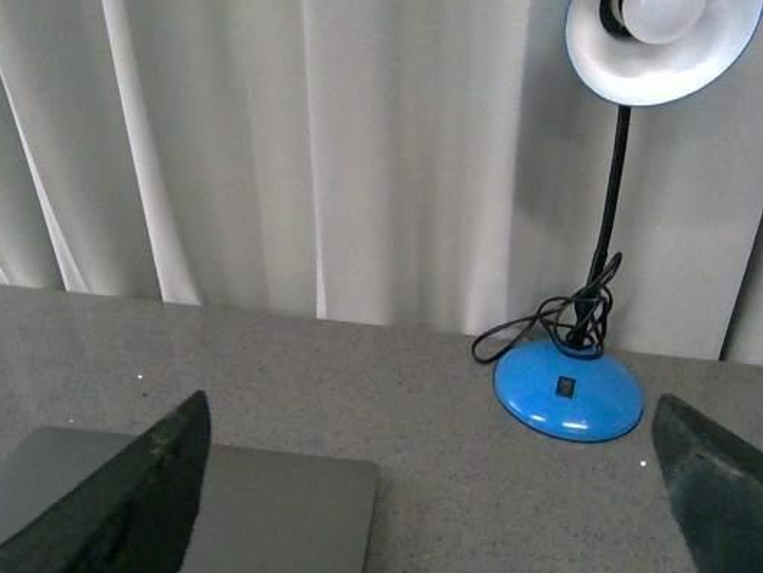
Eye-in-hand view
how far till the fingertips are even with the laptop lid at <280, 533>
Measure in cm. About 18.8 centimeters along the axis.
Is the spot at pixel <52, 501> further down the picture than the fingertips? Yes.
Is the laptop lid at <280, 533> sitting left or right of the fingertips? The laptop lid at <280, 533>? left.
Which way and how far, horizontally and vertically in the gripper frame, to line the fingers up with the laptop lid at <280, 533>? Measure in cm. It's 7.6 centimeters to the left and 29.4 centimeters down in the gripper's frame.
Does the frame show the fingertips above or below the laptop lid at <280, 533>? The fingertips appear above the laptop lid at <280, 533> in the frame.
